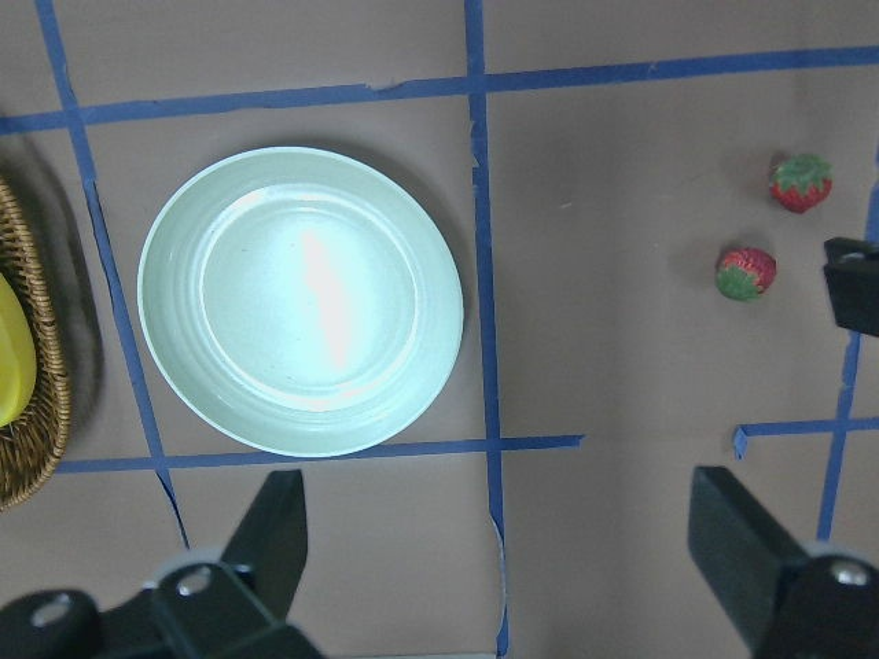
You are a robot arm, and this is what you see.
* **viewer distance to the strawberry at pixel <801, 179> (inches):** 14.0
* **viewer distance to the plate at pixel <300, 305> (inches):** 16.0
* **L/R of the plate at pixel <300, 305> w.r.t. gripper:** left
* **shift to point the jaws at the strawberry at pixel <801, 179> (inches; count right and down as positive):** [7.0, -3.1]
